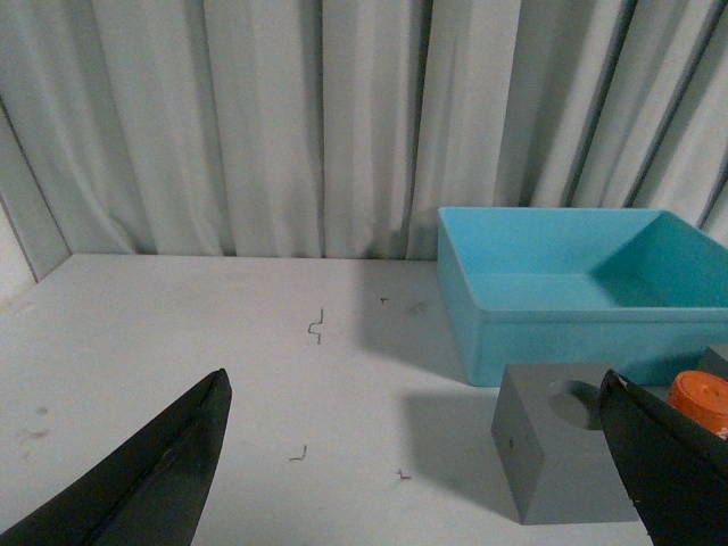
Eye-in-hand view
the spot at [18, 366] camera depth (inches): 18.9
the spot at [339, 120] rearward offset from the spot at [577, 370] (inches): 7.7
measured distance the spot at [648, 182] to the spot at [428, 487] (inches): 20.4
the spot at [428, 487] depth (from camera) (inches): 14.4
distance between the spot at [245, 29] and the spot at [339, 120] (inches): 5.7
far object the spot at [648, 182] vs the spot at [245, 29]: spot at [648, 182]
